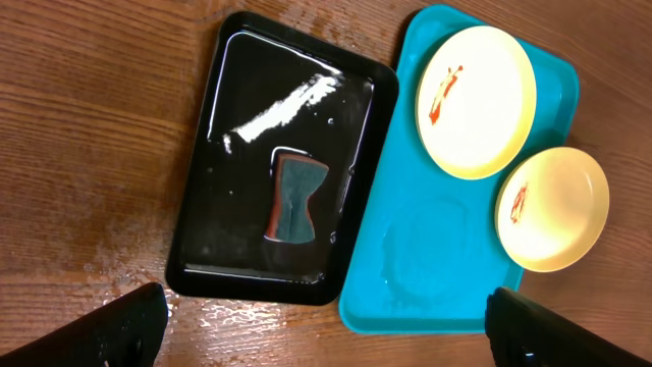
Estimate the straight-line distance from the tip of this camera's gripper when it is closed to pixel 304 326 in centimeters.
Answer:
35.0

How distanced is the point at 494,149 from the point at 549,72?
141mm

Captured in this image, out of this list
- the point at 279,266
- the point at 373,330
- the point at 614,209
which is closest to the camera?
the point at 279,266

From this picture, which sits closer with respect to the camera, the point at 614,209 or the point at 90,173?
the point at 90,173

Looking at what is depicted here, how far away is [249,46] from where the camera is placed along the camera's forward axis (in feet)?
1.067

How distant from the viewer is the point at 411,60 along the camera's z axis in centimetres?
39.0

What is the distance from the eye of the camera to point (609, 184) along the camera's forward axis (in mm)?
567

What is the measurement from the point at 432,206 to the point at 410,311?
15.4cm

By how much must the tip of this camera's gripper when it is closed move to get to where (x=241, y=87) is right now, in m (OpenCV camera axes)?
(-0.084, -0.131, 0.236)

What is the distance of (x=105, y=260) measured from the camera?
32.2 cm

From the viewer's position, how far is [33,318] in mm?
310

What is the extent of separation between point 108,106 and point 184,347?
26.4cm

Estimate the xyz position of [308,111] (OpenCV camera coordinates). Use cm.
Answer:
(-2.1, -7.9, 35.9)

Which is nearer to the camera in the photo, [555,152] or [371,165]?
[371,165]

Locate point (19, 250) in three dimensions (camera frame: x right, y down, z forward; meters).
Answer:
(-0.278, 0.060, 0.296)

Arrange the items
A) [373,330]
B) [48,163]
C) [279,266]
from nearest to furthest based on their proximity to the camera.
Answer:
[48,163], [279,266], [373,330]

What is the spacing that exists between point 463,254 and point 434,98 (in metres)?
0.229

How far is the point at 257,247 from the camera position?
0.369m

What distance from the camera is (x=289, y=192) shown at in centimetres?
37.0

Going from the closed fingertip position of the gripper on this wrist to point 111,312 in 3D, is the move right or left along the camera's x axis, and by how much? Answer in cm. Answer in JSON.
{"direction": "left", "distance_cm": 4.7}

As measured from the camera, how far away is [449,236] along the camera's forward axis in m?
0.463

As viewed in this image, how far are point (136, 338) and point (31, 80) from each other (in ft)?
1.007

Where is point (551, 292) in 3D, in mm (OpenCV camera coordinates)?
(389, 187, 568)

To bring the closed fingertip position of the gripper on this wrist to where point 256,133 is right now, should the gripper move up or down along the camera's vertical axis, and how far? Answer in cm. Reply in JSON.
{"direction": "up", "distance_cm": 8.7}

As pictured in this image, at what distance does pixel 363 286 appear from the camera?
1.412 ft

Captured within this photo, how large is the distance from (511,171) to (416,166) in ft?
0.527

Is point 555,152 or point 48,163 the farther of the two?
point 555,152
